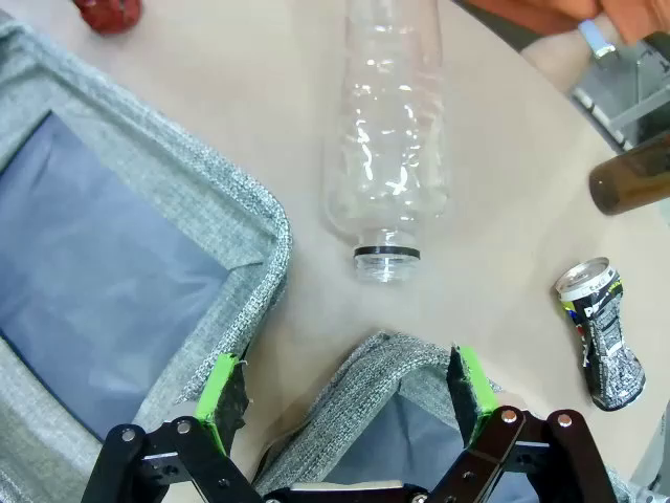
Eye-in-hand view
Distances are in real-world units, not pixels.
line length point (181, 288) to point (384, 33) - 277 millimetres
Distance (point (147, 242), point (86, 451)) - 155 millimetres
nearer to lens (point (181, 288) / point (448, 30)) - point (181, 288)
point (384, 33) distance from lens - 302 millimetres
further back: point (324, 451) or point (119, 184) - point (119, 184)
